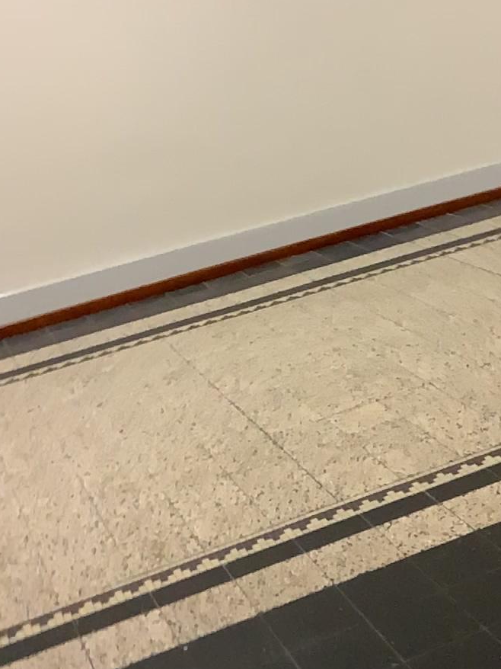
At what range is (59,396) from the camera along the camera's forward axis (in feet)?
16.1

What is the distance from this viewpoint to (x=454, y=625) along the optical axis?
108 inches

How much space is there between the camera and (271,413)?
4.21 m

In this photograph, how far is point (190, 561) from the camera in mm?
3319

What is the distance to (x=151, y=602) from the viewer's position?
3.17m

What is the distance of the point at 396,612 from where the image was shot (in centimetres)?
284

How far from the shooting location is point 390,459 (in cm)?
365
